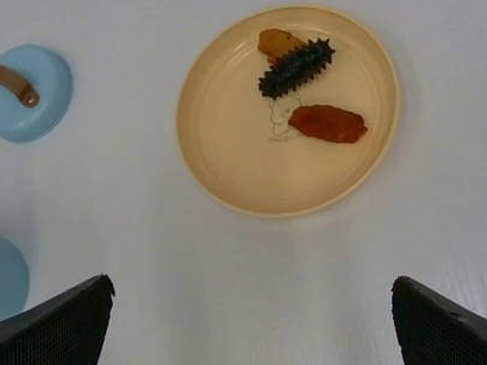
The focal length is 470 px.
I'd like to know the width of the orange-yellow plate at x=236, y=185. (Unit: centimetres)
I'd estimate 20.2 centimetres.
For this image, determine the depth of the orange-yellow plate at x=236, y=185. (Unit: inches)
Roughly 16.8 inches.
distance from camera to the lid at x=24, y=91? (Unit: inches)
Estimated at 18.9 inches.
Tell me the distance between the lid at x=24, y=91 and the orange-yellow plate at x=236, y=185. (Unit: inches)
approx 9.8 inches
